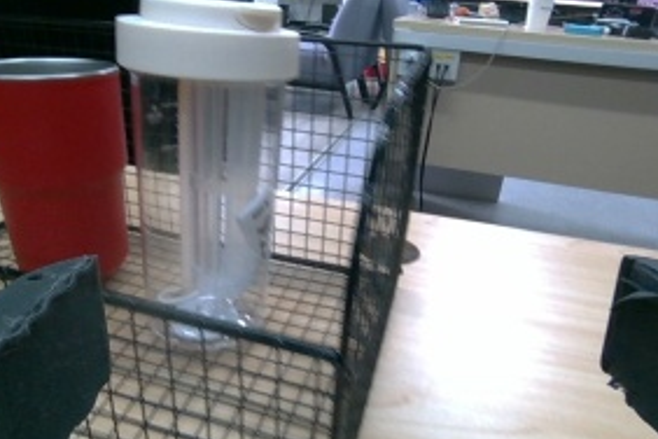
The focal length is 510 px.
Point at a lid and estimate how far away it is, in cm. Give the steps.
Pixel: (204, 38)
Edge pixels: (116, 32), (298, 46)
Apparent span = sqrt((298 - 116)^2 + (46 - 32)^2) = 183 px
Real span ≈ 8.0 cm
Distance from the camera = focal length * real span / apparent span = 510 * 8.0 / 183 = 22.3 cm
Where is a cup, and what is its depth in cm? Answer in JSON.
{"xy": [43, 101], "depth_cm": 26.7}
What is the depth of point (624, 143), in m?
1.438
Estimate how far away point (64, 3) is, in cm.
130.6
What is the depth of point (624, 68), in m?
1.355
